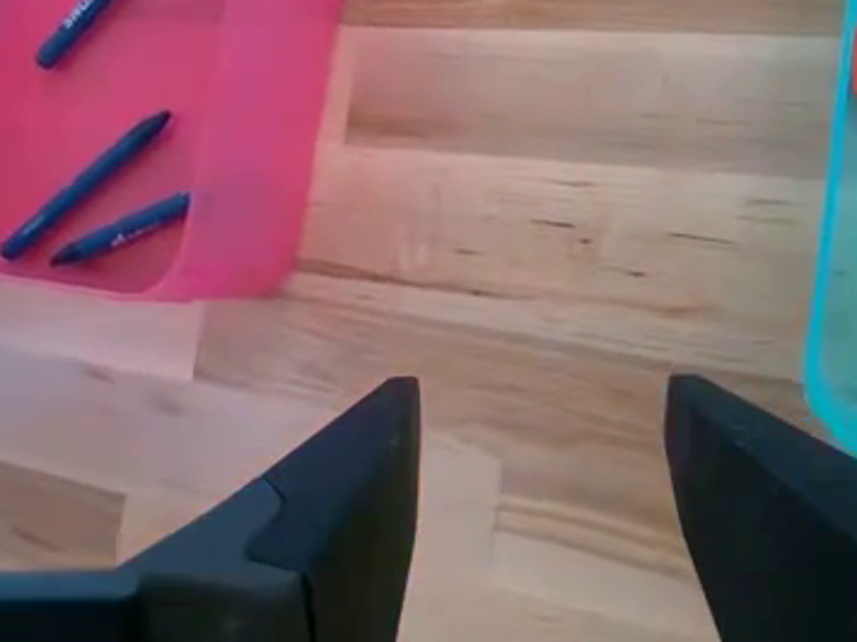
> Up or down, going by the wrist camera, to point the end effector at the blue crayon seen at column 85, row 15? Answer in a sentence.
In the camera picture, the vertical way to aim at the blue crayon seen at column 85, row 15 is up.
> how far till the fingertips are even with the blue crayon seen at column 85, row 15
Answer in a sentence.
Looking down the gripper's axis, the fingertips are behind the blue crayon seen at column 85, row 15 by 23.2 centimetres.
> Operator check: the blue crayon seen at column 85, row 15 left or right of TCP? Answer in a sentence.
Horizontally, the blue crayon seen at column 85, row 15 is offset from the gripper to the left.
